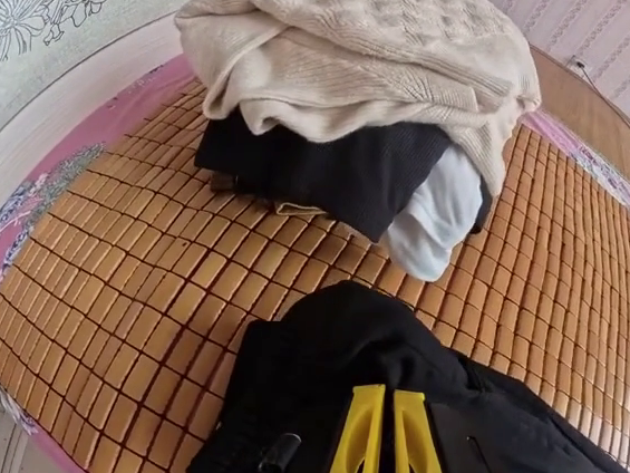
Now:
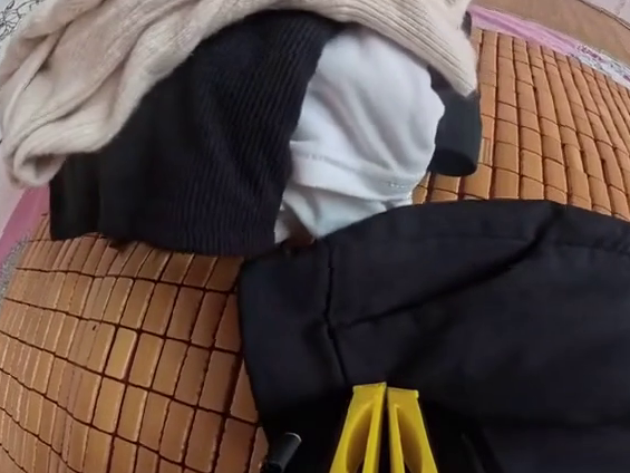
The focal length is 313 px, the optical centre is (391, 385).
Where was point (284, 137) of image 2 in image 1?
[413, 191]
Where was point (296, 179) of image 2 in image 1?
[407, 209]
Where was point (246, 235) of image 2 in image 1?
[375, 229]
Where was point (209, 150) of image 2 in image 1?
[380, 180]
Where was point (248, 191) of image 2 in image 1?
[387, 209]
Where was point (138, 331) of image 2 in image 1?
[228, 259]
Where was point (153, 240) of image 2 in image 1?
[326, 208]
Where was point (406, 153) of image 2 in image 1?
[462, 221]
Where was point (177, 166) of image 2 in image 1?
[360, 179]
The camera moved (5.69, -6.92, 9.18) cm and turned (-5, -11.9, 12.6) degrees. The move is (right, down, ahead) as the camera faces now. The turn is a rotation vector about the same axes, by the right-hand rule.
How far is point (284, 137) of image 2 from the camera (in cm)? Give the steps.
Match in image 1: (413, 191)
Lens distortion: too large to triangulate
Estimated depth ≈ 8.1 cm
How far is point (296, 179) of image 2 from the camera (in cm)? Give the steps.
Match in image 1: (407, 209)
Lens distortion: too large to triangulate
Estimated depth ≈ 9.6 cm
